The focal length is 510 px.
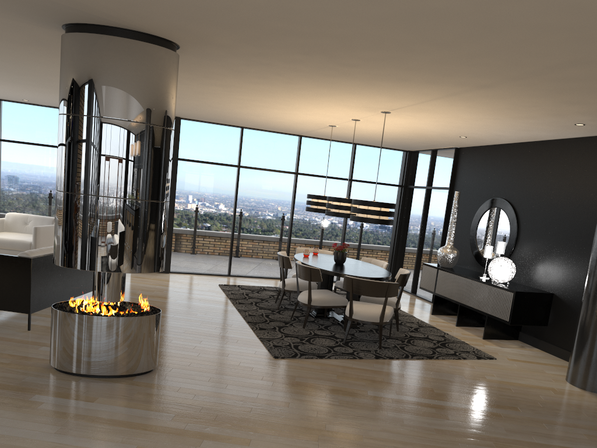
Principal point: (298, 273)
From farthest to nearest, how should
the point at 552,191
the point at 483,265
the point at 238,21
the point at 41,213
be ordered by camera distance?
1. the point at 41,213
2. the point at 483,265
3. the point at 552,191
4. the point at 238,21

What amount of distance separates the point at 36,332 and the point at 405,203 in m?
7.26

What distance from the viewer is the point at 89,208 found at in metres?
3.99

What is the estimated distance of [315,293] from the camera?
6629 mm

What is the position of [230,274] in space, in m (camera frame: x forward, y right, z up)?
(9.64, -1.27, -0.02)

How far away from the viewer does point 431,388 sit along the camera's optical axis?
4.87 m

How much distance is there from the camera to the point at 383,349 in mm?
5906

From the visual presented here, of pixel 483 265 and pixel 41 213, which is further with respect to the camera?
pixel 41 213

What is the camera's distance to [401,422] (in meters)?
4.04

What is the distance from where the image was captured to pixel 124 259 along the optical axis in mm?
4110

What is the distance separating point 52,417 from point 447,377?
11.9 feet

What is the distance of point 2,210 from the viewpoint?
31.1 ft

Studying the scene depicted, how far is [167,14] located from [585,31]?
100.0 inches

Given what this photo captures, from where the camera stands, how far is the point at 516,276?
727 centimetres

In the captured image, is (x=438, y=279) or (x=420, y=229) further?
(x=420, y=229)

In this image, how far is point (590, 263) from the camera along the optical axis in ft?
17.5

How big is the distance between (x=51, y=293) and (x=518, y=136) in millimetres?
6088

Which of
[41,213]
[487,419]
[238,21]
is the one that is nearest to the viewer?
[238,21]

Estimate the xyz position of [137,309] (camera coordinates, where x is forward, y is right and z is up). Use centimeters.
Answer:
(441, -138, -31)

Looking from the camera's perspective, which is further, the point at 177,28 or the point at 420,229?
the point at 420,229

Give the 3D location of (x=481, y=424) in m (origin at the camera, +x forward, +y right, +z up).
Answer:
(4.15, 1.48, -1.22)

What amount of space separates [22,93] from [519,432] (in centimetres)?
826

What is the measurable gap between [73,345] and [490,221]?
243 inches
